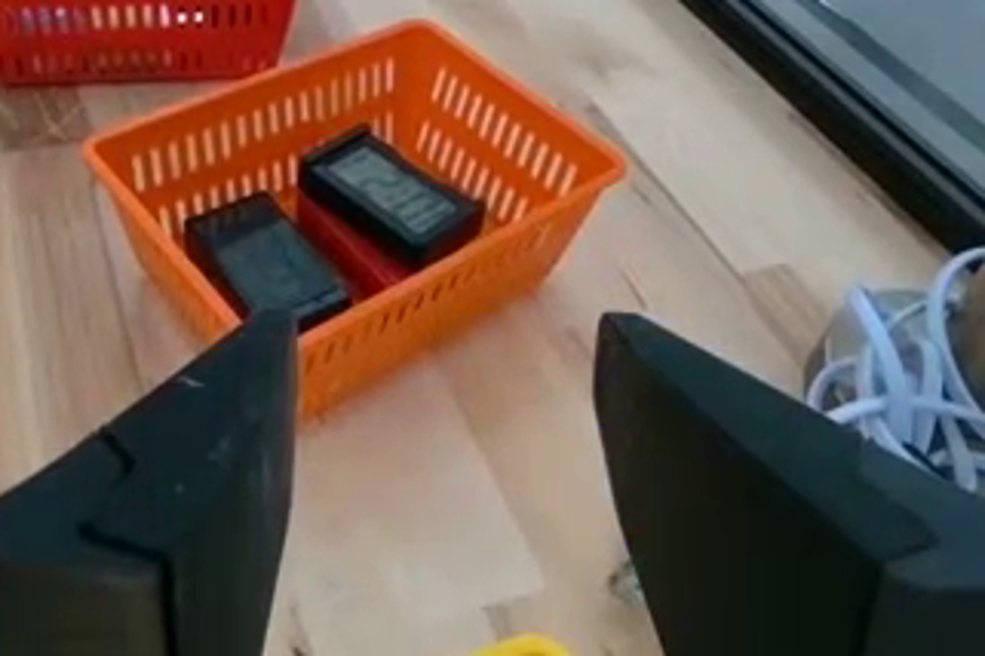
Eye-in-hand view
Q: To reach the small display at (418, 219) in this image, which way should the red basket at (118, 29) go vertically?
A: down
Q: For a robot that picked up the small display, which way would it carry it to reach the orange basket at (207, 151), left or right in the frame?
A: left
Q: To bring the red basket at (118, 29) to the small display, is the motion to the right or to the left in the image?
A: right
Q: Which way does the red basket at (118, 29) have to go in the picture to reach the orange basket at (207, 151)? Up or down?
A: down
